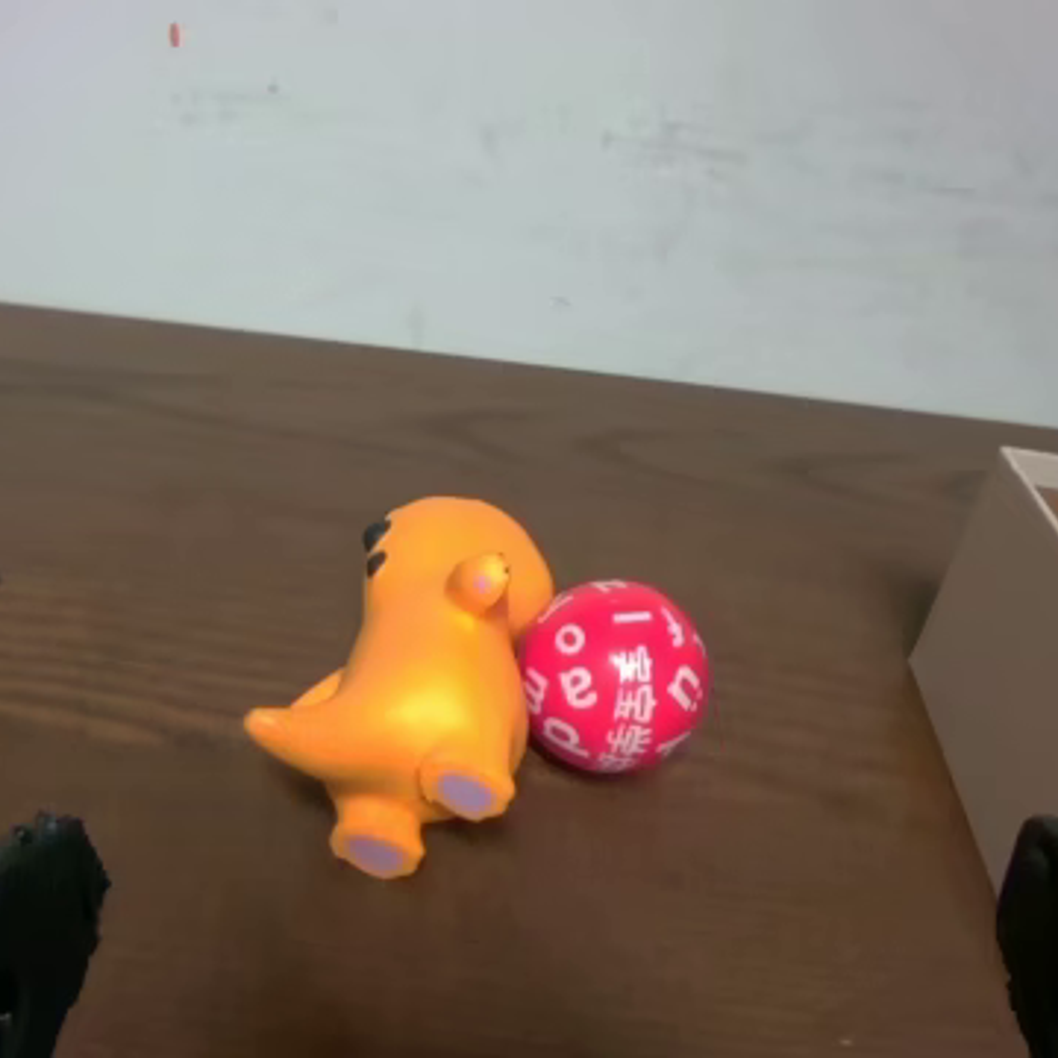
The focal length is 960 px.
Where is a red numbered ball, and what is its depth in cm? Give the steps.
Pixel: (609, 677)
Edge pixels: (601, 583), (630, 771)
Apparent span = sqrt((630 - 601)^2 + (771 - 583)^2) = 190 px
True span ≈ 6.0 cm
Depth = focal length * true span / apparent span = 960 * 6.0 / 190 = 30.3 cm
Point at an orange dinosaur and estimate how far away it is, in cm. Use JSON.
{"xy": [415, 680], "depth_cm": 26.1}
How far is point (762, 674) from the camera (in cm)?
38.2
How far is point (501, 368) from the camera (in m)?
0.607
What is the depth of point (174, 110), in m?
0.535
